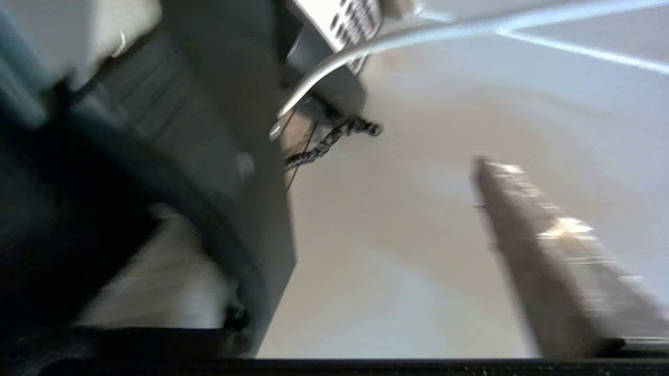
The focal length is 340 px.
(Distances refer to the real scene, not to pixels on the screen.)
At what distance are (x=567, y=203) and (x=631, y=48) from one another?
162 millimetres

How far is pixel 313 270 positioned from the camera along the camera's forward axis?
441mm

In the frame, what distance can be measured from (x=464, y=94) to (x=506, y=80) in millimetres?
45

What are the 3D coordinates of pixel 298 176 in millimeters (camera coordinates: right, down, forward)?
(-50, -18, 454)

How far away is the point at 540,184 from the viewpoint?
0.35 metres

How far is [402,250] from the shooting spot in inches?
15.69

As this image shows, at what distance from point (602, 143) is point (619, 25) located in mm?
113

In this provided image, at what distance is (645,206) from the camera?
31.5 centimetres

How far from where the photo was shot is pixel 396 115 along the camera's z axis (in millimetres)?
408

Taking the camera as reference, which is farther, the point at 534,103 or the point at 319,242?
the point at 319,242

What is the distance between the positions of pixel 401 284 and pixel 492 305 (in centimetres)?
9.8

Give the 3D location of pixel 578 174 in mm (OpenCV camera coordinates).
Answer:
(243, -15, 336)

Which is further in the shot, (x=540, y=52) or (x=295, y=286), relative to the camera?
(x=295, y=286)

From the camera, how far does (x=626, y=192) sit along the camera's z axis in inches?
12.61

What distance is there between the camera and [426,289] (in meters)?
0.39

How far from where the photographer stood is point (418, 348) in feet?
1.27

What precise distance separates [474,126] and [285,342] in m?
0.36

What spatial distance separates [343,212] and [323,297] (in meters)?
0.11

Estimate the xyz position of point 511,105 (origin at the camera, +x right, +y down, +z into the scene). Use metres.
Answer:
(0.189, -0.091, 0.362)

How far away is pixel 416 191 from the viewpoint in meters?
0.40

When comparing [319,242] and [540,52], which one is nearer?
[540,52]
